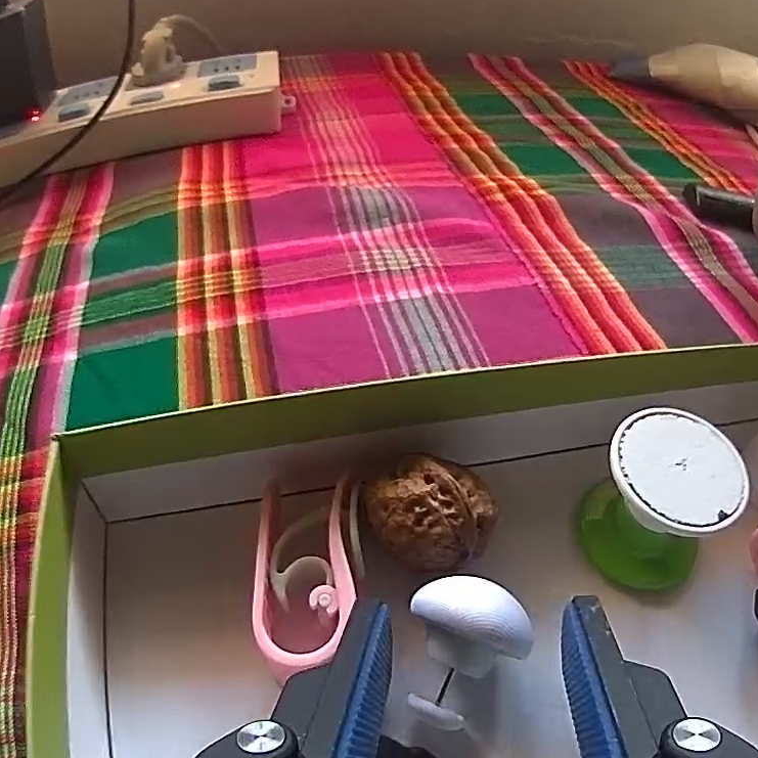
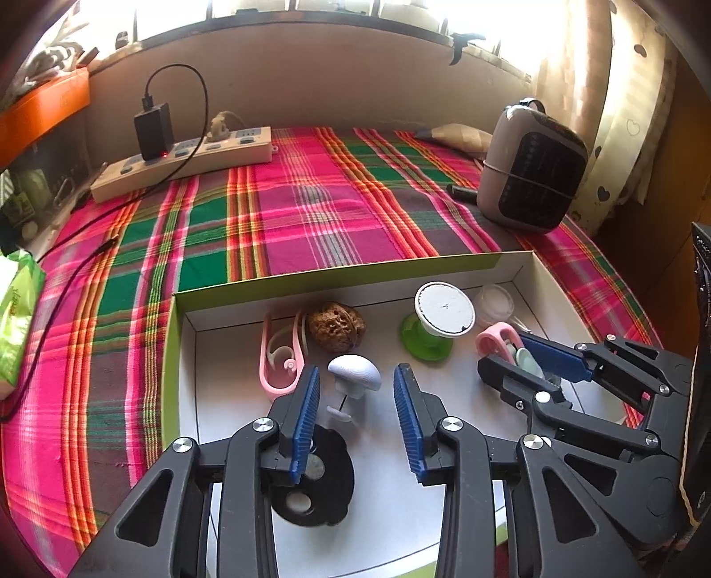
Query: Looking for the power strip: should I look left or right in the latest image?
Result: left
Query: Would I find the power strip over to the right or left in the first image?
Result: left
